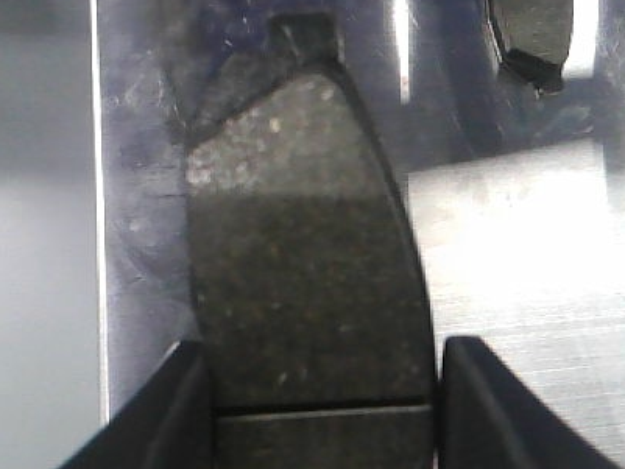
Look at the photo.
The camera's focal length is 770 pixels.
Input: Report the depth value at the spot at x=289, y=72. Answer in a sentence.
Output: In this image, the depth of the spot at x=289, y=72 is roughly 4.5in.
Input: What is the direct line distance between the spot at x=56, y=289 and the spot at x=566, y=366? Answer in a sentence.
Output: The vector from the spot at x=56, y=289 to the spot at x=566, y=366 has a length of 36.3in.
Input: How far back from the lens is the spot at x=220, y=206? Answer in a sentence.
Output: From the viewpoint of this photo, the spot at x=220, y=206 is 4.5in away.
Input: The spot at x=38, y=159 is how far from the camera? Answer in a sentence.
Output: The camera is separated from the spot at x=38, y=159 by 45.0in.
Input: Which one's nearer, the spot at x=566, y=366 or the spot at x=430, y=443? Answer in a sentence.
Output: Out of the spot at x=566, y=366 and the spot at x=430, y=443, closest to the camera is the spot at x=430, y=443.
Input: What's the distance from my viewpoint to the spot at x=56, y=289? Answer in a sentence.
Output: The photo places the spot at x=56, y=289 at a depth of 43.0in.
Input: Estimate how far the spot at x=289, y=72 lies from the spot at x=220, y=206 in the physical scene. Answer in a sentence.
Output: The Euclidean distance from the spot at x=220, y=206 to the spot at x=289, y=72 measures 0.9in.
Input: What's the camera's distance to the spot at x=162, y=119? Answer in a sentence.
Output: From the viewpoint of this photo, the spot at x=162, y=119 is 12.1in away.
